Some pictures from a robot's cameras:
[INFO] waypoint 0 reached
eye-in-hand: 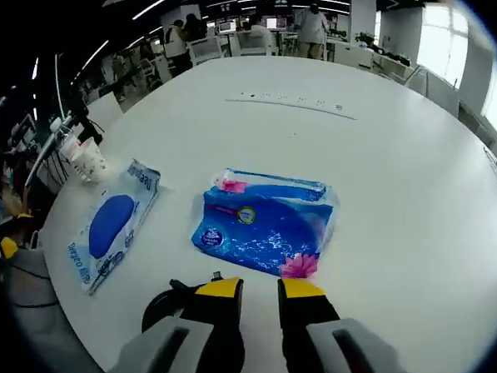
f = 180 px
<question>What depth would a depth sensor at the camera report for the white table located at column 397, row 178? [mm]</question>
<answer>It's about 193 mm away.</answer>
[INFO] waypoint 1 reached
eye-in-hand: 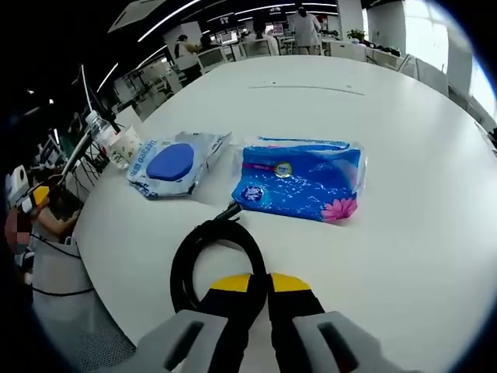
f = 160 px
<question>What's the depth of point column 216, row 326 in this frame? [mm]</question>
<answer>50 mm, roughly.</answer>
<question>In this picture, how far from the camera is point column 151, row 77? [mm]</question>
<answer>Around 2833 mm.</answer>
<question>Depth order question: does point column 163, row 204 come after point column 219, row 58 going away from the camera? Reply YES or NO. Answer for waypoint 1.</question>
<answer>NO.</answer>
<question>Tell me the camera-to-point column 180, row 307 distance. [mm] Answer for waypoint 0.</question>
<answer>129 mm.</answer>
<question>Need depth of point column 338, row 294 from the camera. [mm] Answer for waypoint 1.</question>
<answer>It's about 105 mm away.</answer>
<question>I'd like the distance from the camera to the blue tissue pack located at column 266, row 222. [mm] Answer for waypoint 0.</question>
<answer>That's 173 mm.</answer>
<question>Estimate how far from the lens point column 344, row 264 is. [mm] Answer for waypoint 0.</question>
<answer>142 mm.</answer>
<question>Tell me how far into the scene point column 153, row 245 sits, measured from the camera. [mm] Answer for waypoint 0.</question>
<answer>Roughly 180 mm from the viewpoint.</answer>
